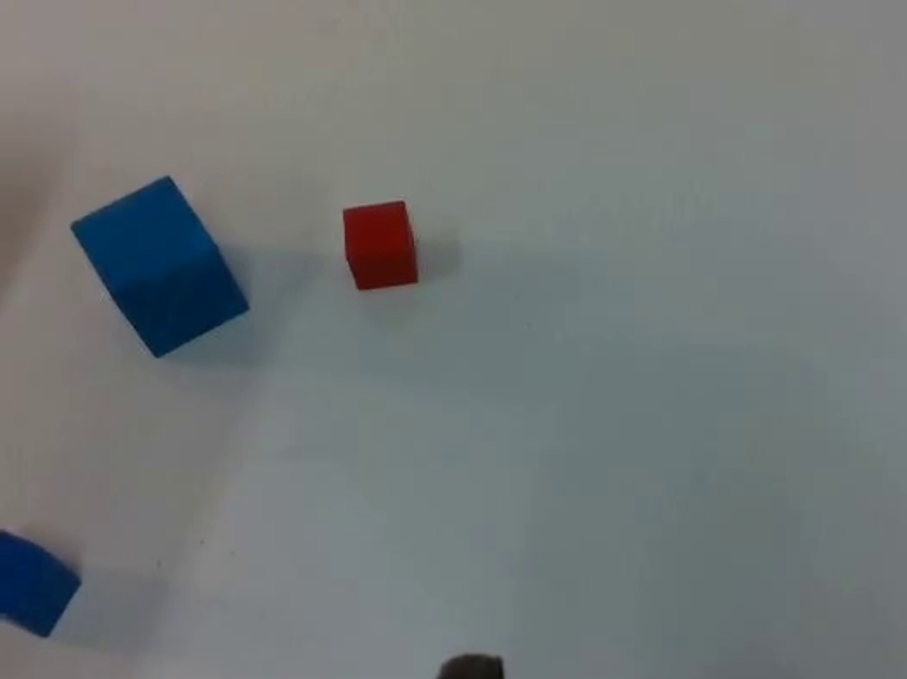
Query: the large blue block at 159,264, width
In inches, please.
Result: ~1.9 inches
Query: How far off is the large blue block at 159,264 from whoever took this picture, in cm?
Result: ~45.6 centimetres
